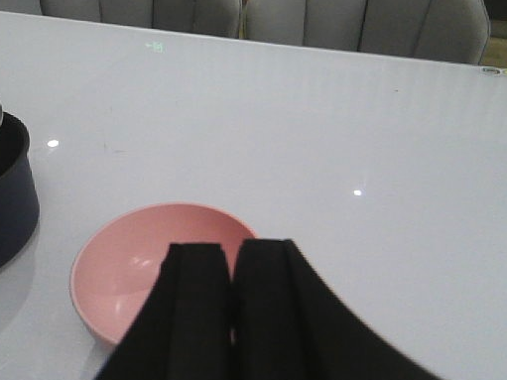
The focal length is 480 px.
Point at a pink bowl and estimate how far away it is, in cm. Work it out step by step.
Position in the image: (116, 266)
Opposite edges: (75, 306), (226, 212)
Apparent size = √((226 − 75)² + (306 − 212)²) = 178 px
Actual size ≈ 13.0 cm
Distance = focal length × actual size / apparent size = 480 × 13.0 / 178 = 35.1 cm
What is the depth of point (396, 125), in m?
0.609
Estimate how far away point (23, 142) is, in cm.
41.6
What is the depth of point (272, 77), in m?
0.726
